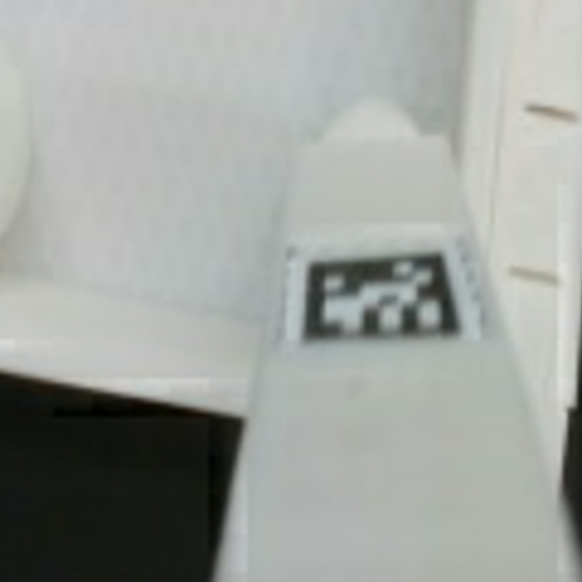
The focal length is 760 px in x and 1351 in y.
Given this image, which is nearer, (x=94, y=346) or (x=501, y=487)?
(x=501, y=487)

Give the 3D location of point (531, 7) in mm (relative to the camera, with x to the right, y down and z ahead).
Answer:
(50, -33, 156)

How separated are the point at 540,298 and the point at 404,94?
46 mm

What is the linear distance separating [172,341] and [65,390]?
4.0 centimetres

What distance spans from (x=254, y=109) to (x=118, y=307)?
0.044 meters

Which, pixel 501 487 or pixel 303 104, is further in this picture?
pixel 303 104

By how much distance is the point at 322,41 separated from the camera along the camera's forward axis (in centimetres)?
18.9

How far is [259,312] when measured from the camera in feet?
0.654

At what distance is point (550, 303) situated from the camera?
16.2 cm

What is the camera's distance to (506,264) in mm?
162

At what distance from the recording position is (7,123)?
0.616 ft

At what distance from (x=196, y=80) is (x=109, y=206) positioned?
2.9cm

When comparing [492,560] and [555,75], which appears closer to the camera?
[492,560]

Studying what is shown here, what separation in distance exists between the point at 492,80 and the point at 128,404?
106mm

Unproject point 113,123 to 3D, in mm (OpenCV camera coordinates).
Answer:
(-44, -23, 197)

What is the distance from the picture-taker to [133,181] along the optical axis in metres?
0.198

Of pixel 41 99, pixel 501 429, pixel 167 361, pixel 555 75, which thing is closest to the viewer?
pixel 501 429

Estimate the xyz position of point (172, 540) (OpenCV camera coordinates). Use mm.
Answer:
(-32, 38, 210)

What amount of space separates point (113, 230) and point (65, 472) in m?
0.040

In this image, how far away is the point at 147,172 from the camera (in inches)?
7.79

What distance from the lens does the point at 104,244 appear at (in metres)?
0.201

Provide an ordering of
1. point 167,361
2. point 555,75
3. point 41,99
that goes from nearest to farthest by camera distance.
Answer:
point 555,75
point 167,361
point 41,99

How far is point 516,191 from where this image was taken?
0.161m
